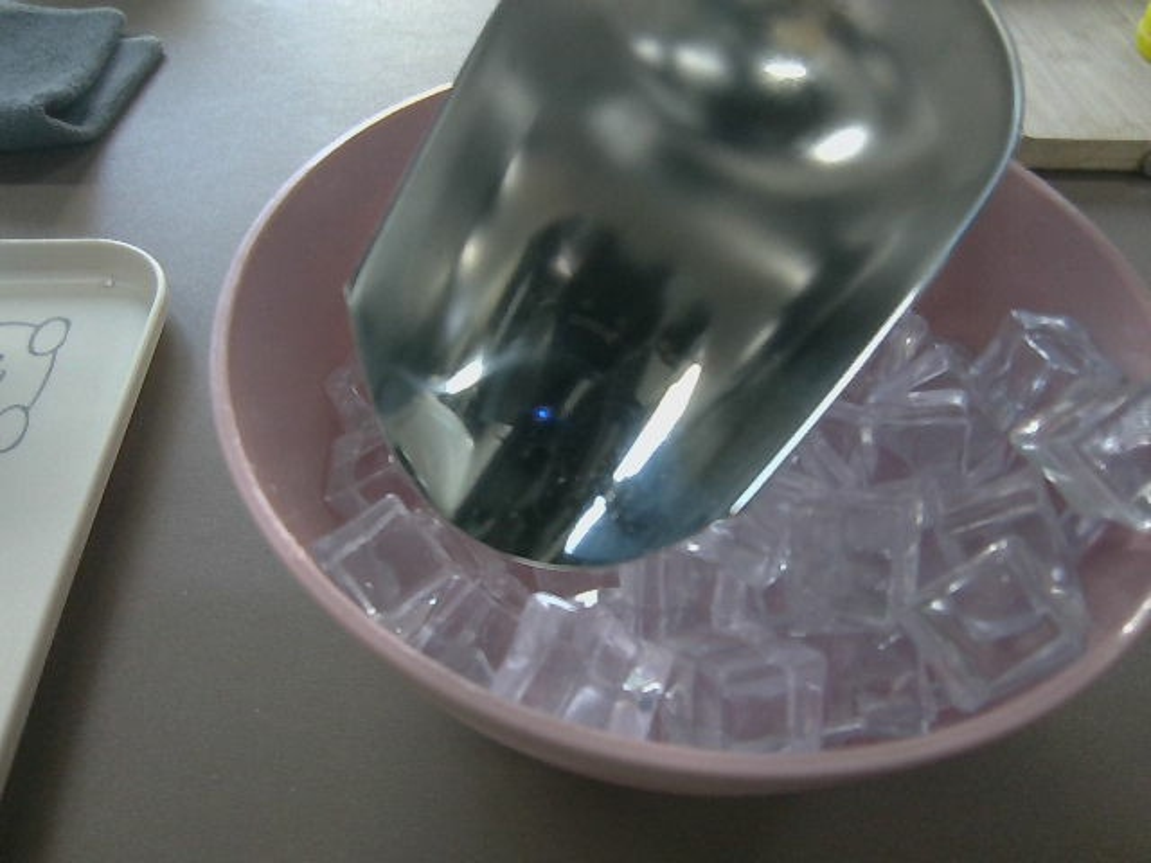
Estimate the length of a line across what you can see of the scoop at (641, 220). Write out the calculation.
True size ~ 10.1 cm
Opposite edges: (443, 111), (873, 348)
Size in pixels = sqrt((873 - 443)**2 + (348 - 111)**2) = 491 px
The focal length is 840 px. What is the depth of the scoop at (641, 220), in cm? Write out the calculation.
Depth = focal length * true size / size in pixels = 840 * 10.1 / 491 = 17.3 cm
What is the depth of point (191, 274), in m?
0.32
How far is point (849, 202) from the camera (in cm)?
16.0
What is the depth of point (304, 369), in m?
0.20
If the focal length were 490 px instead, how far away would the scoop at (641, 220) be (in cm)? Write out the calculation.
Depth = focal length * true size / size in pixels = 490 * 10.1 / 491 = 10.1 cm
